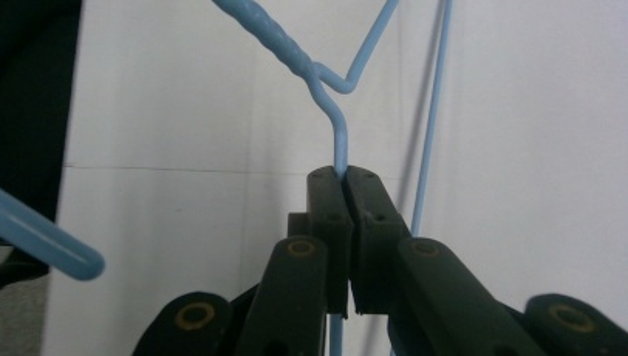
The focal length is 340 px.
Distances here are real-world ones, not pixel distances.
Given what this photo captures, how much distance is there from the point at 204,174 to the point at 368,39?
13.2 centimetres

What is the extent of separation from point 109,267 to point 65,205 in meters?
0.04

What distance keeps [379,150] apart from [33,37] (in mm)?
298

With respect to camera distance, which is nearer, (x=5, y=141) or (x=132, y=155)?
(x=132, y=155)

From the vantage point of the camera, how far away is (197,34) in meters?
0.21

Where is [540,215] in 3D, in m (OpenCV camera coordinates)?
(0.137, 0.023, 0.204)

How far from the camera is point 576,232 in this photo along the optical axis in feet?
0.67

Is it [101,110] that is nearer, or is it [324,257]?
[324,257]

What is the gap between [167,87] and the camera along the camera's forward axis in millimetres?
204

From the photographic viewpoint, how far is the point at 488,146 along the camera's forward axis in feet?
0.68

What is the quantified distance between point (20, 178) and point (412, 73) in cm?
31.2

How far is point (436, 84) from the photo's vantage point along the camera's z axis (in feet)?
0.69

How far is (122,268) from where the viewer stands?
0.19m

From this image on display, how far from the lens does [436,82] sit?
0.21m

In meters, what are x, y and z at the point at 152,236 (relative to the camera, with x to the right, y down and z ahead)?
(-0.093, 0.033, 0.191)

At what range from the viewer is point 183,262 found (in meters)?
0.19

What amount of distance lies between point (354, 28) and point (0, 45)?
11.17 inches

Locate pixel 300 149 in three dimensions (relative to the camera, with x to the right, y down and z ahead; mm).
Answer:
(-8, -17, 203)

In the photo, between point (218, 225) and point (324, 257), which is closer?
point (324, 257)

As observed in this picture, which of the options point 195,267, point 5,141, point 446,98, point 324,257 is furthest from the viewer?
point 5,141

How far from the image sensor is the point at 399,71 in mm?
212

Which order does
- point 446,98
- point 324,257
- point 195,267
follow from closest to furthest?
1. point 324,257
2. point 195,267
3. point 446,98

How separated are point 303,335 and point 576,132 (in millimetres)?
238
